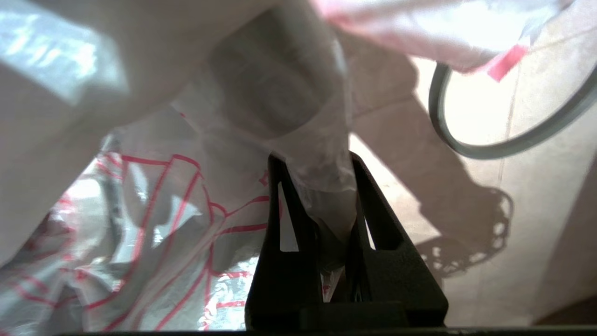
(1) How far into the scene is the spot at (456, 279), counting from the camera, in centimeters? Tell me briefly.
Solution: The camera sees the spot at (456, 279) at a depth of 71.2 centimeters.
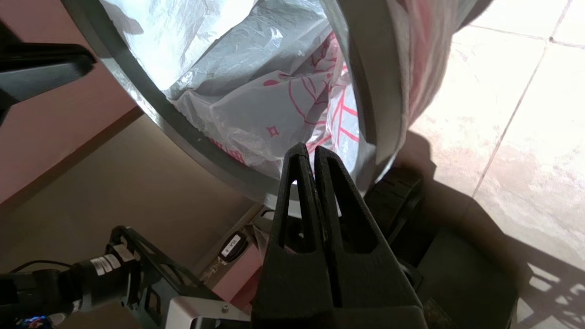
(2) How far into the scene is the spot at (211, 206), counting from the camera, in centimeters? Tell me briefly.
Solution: The camera sees the spot at (211, 206) at a depth of 121.5 centimeters.
